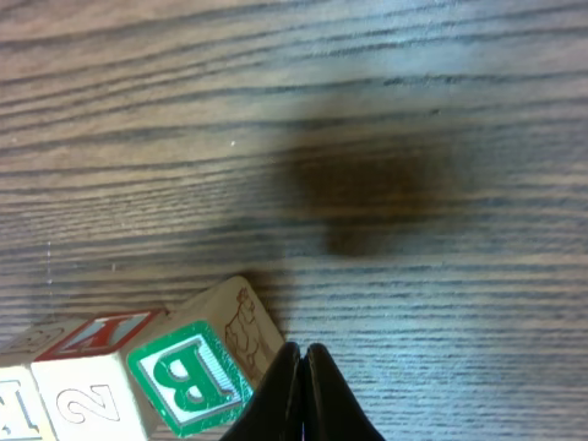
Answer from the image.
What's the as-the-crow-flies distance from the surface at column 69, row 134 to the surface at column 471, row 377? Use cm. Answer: 15.1
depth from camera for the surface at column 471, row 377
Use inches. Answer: 4.9
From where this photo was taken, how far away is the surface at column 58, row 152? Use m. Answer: 0.133
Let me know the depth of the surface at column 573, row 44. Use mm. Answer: 97
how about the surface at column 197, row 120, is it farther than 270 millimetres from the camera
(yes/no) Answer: No
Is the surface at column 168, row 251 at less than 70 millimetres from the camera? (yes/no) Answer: No
